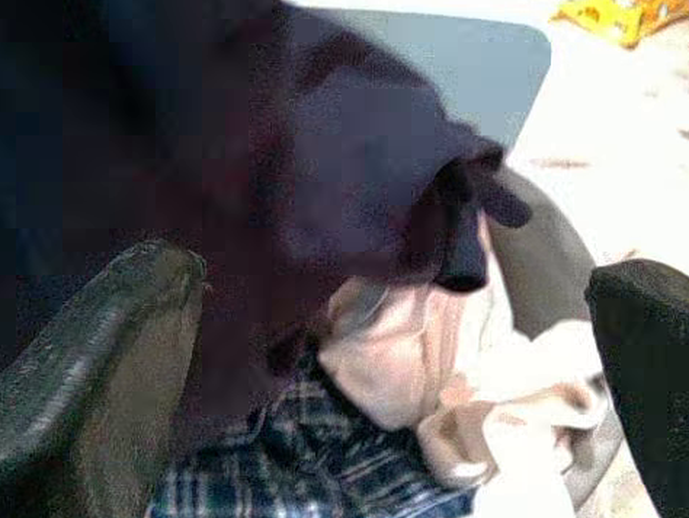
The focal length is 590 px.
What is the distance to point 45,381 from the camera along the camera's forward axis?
0.061 metres

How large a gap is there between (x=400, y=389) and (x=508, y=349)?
0.057 meters

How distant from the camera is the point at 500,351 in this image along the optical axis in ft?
0.955

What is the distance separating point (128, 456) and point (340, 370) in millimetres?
226

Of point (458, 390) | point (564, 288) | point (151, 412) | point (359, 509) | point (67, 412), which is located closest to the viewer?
point (67, 412)

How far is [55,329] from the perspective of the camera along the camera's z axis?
0.226 feet

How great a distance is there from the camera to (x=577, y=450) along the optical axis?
0.264 metres

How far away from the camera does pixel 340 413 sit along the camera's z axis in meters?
0.296

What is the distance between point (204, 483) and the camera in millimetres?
254

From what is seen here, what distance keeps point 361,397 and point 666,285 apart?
225mm

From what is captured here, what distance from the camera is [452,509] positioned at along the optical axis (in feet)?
0.832

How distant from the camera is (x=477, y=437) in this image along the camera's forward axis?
0.271m

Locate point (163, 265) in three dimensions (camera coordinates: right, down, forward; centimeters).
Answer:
(-2.7, 0.1, 8.7)

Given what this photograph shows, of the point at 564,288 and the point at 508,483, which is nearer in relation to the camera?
the point at 508,483

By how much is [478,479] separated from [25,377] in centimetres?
23.8

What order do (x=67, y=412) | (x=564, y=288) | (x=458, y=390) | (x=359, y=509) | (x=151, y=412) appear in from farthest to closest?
1. (x=564, y=288)
2. (x=458, y=390)
3. (x=359, y=509)
4. (x=151, y=412)
5. (x=67, y=412)

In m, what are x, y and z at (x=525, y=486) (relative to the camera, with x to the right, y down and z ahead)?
(0.076, 0.096, 0.247)

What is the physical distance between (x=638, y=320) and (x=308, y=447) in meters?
0.220

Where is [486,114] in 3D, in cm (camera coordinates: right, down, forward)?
(12.0, -12.1, 49.1)

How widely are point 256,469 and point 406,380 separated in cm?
8.5

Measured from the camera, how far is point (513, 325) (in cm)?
38.5

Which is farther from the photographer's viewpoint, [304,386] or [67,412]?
[304,386]
